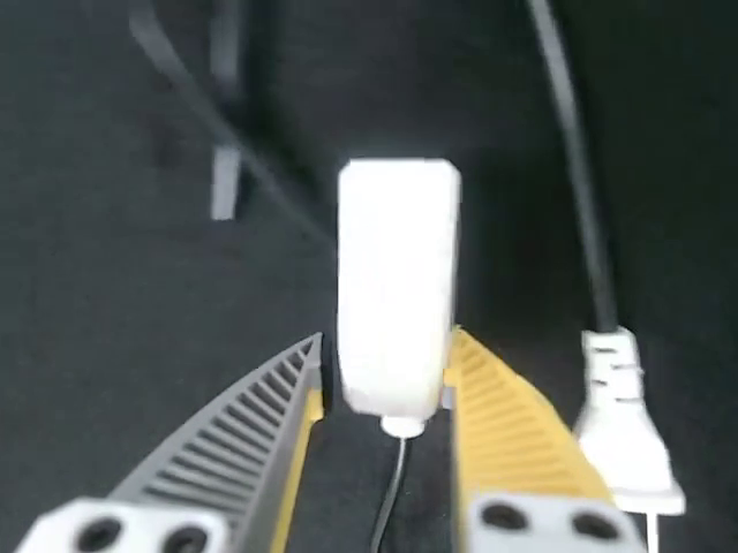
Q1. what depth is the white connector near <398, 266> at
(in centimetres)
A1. Roughly 9.6 centimetres from the viewpoint.

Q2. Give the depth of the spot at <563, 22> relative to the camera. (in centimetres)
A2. Around 10.8 centimetres.

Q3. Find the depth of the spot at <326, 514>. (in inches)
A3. 6.1 inches.

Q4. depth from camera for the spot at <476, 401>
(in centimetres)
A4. 9.9 centimetres from the camera.

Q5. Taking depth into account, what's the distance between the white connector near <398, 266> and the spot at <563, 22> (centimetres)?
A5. I get 6.2 centimetres.

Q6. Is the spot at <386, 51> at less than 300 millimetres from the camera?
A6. Yes.

